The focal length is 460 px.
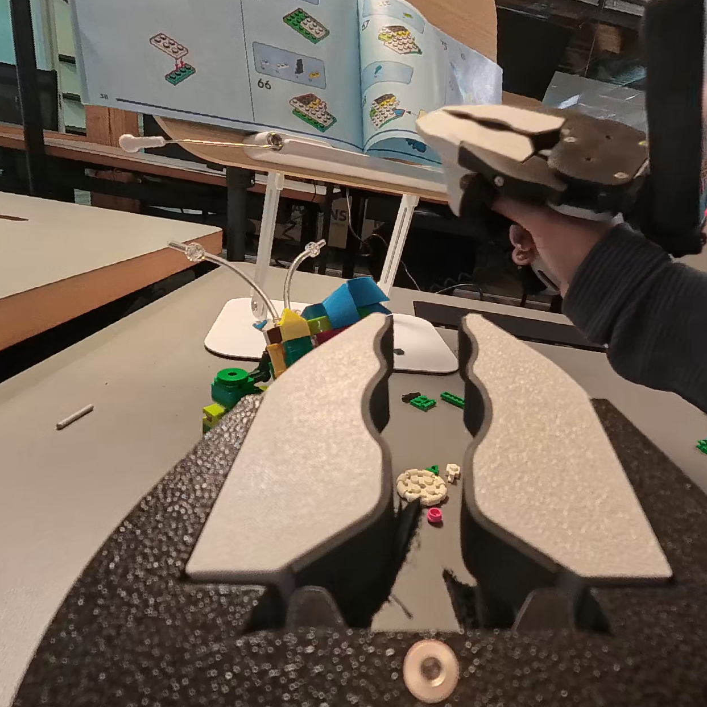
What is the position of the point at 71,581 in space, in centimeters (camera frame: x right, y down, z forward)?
(-10.0, 8.4, 18.9)

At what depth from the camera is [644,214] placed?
22.3 cm

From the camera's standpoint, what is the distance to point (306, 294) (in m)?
0.594

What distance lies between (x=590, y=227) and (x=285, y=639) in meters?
0.262

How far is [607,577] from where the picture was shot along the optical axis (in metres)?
0.058

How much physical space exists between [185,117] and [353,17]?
170 mm

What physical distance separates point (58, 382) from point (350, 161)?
254mm

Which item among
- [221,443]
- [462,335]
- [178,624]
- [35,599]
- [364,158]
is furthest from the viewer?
[364,158]

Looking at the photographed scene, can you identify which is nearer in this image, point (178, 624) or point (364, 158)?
point (178, 624)

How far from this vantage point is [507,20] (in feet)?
4.412

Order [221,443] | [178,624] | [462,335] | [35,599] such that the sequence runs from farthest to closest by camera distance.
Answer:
[35,599] > [462,335] > [221,443] > [178,624]

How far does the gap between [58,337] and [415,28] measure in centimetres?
37.4

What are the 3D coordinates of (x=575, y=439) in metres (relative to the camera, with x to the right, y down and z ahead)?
(0.042, 0.016, 0.079)

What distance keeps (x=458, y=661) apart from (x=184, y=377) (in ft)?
1.074

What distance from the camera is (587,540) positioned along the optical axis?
6.3 cm

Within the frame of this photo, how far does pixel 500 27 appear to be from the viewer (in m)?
1.371

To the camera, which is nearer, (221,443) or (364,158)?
(221,443)

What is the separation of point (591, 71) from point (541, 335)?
3937mm

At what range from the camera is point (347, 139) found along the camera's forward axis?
378 mm

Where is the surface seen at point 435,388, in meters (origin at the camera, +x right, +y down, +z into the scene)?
(0.074, 0.028, 0.380)

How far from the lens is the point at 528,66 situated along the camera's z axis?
144.1cm

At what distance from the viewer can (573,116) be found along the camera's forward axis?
0.264 metres

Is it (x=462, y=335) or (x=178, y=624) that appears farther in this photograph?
(x=462, y=335)
